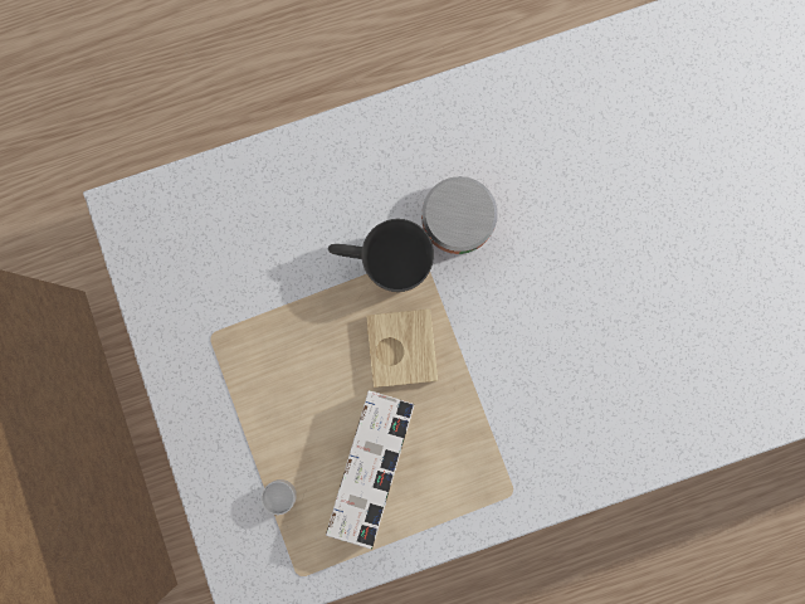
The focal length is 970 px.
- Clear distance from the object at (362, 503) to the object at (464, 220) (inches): 7.0 inches
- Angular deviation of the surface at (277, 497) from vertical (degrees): 90°
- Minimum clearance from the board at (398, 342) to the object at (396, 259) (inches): 0.9 inches
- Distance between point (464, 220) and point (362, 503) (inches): 13.0 inches
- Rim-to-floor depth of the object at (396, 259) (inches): 2.3 inches
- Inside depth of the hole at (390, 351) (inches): 0.4 inches
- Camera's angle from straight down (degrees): 4°
